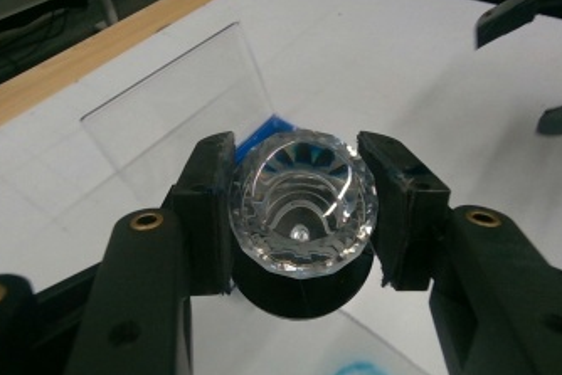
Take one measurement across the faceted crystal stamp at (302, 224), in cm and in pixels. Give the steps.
Real span: about 3.9 cm
Endpoints: (302, 130), (302, 278)
Span in pixels = 278 - 130 = 148 px
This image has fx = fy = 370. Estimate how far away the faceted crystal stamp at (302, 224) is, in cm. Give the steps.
Distance = focal length * real span / span in pixels = 370 * 3.9 / 148 = 9.8 cm
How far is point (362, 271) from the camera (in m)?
0.110
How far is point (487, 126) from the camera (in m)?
0.330
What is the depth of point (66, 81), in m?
0.415
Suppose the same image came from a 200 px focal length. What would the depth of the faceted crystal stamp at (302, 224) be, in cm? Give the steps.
Distance = focal length * real span / span in pixels = 200 * 3.9 / 148 = 5.3 cm
